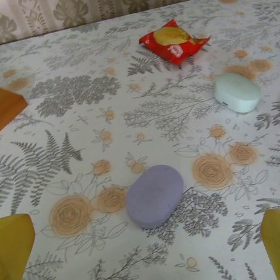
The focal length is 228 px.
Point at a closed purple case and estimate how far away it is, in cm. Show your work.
Location: (154, 195)
Edge pixels: (134, 221), (175, 169)
Span in pixels = √((175 - 134)² + (221 - 169)²) = 66 px
Real span ≈ 5.9 cm
Depth = focal length · real span / span in pixels = 228 · 5.9 / 66 = 20.4 cm
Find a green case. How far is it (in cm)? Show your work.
Location: (237, 92)
Edge pixels: (215, 80), (256, 104)
Span in pixels = √((256 - 215)² + (104 - 80)²) = 48 px
Real span ≈ 5.8 cm
Depth = focal length · real span / span in pixels = 228 · 5.8 / 48 = 27.5 cm
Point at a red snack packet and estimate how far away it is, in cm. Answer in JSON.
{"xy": [174, 42], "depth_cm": 34.7}
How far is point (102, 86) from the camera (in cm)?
33.2
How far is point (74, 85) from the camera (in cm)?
33.8
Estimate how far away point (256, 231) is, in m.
0.20
